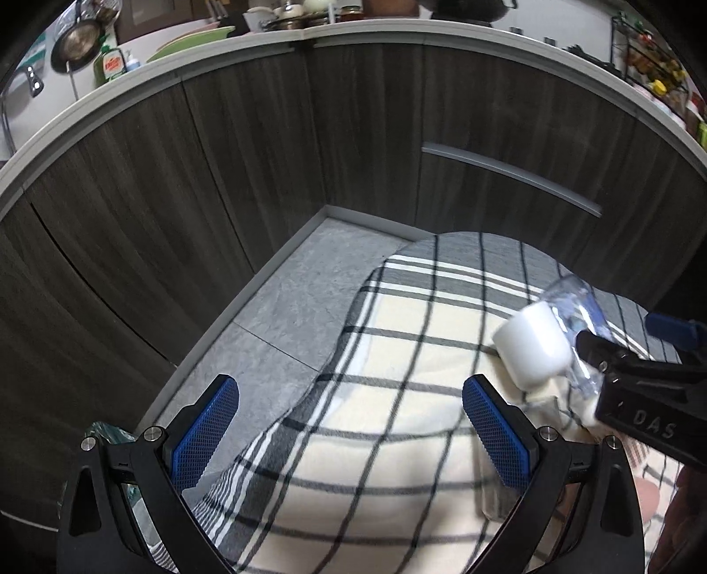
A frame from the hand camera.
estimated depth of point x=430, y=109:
23in
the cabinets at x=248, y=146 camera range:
24in
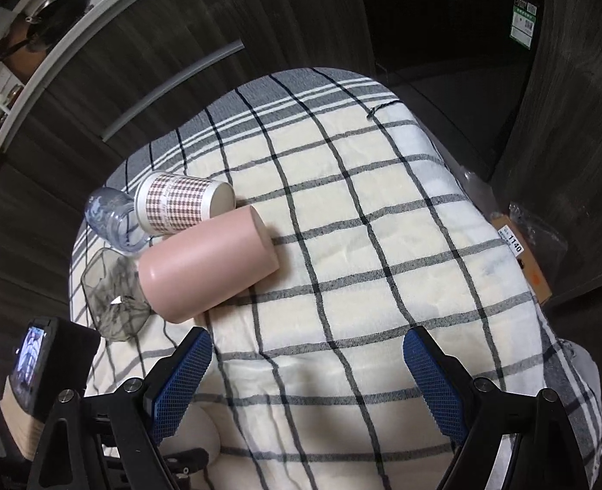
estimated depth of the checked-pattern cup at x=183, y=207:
9in
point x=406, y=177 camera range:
9in
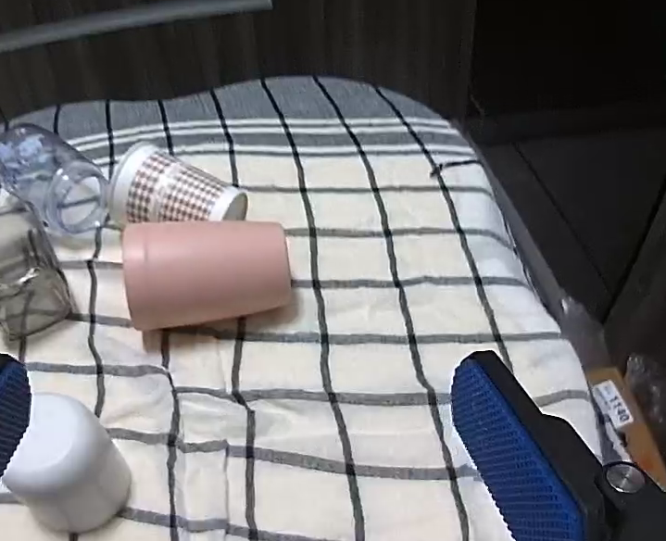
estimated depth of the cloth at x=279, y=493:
12in
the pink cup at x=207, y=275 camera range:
14in
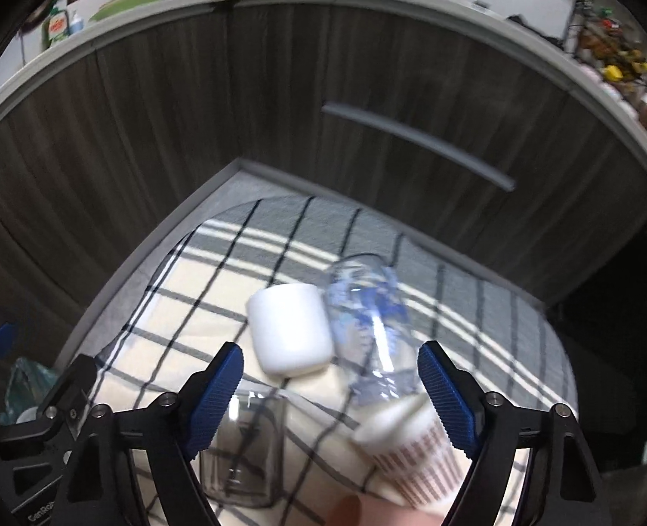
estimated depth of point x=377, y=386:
7in
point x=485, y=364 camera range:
9in
